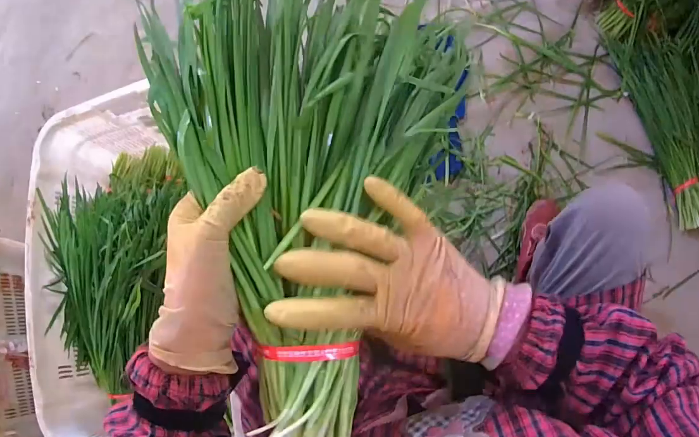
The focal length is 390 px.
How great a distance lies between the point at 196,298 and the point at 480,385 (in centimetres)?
29.0

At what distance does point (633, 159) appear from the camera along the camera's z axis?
0.727 m

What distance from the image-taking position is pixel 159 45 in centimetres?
28.0

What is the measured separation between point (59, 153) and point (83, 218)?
0.155m

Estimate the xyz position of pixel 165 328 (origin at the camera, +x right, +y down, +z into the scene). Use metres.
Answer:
(-0.119, 0.076, 0.232)

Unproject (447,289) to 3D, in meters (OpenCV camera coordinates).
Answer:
(0.070, 0.050, 0.267)

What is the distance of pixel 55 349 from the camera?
58.2 centimetres

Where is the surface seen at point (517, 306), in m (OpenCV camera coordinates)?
(0.126, 0.066, 0.266)

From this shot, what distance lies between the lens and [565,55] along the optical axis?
2.514 feet

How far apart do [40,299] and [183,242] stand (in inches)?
22.66

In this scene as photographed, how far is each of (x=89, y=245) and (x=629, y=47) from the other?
4.139 ft

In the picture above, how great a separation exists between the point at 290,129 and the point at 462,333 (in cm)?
19.2

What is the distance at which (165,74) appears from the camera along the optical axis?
0.277 meters

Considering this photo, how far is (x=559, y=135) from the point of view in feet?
2.488

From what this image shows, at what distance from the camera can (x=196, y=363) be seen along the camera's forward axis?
0.241 metres

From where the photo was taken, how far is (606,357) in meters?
0.244

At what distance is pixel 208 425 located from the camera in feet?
0.867

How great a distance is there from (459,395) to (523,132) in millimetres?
606
